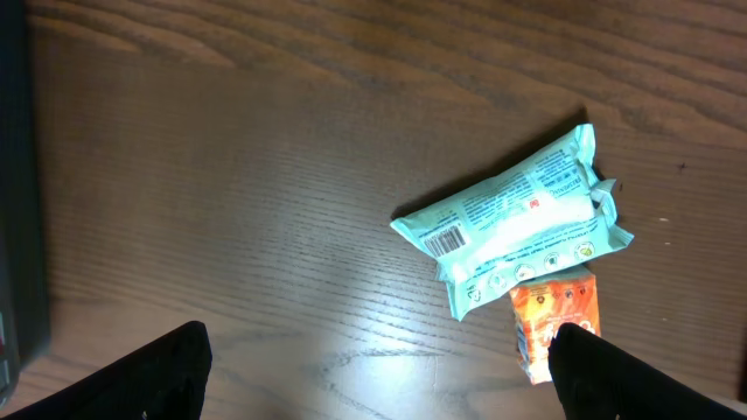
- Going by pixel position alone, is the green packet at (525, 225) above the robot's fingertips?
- Yes
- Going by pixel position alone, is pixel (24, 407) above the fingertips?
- No
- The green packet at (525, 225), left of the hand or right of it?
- Right
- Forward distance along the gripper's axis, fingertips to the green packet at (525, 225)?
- Around 5.2 inches
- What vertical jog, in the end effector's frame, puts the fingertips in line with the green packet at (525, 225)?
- Down: 1.5 inches
